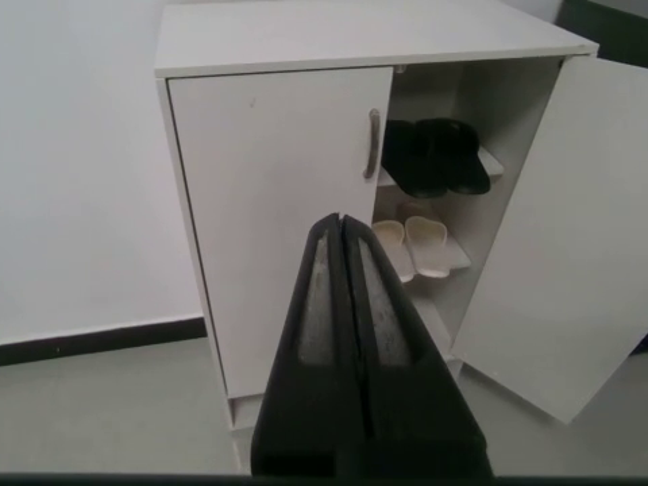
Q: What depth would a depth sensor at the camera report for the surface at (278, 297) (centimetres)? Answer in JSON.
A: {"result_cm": 66.7}
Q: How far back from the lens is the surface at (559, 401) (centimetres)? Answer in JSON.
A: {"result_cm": 80.3}
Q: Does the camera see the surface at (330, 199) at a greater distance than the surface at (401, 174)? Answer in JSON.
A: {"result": false}
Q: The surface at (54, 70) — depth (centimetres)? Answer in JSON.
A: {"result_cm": 64.3}
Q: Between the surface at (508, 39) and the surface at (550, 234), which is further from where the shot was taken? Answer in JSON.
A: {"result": "surface at (550, 234)"}
